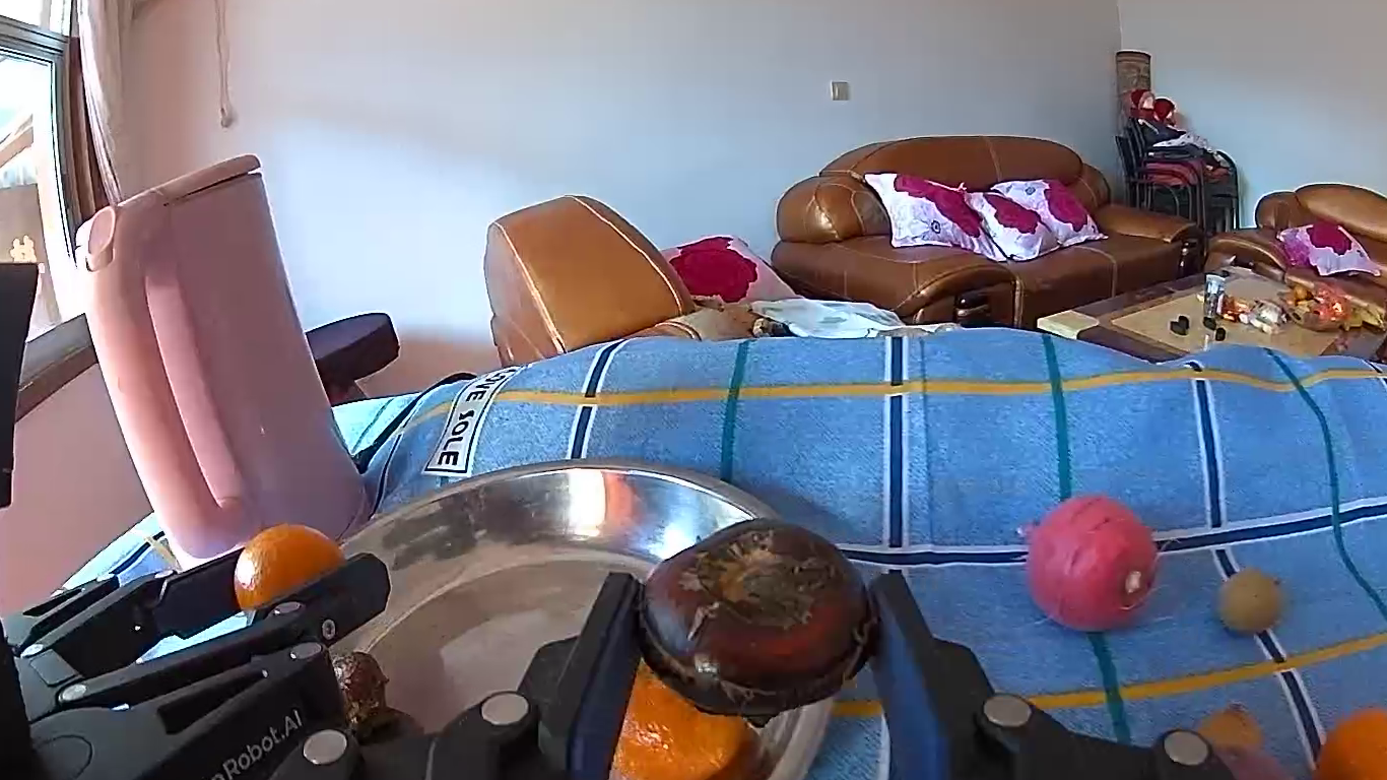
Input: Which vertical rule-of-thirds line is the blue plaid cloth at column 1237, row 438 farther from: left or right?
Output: left
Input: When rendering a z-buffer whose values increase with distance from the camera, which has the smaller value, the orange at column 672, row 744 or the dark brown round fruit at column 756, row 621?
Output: the dark brown round fruit
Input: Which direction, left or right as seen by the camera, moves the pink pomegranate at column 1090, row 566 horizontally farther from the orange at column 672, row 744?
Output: right
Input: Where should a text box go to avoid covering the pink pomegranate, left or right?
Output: left
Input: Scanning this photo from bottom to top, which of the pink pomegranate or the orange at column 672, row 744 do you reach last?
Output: the pink pomegranate
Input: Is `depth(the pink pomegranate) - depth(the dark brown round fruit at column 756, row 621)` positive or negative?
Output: positive
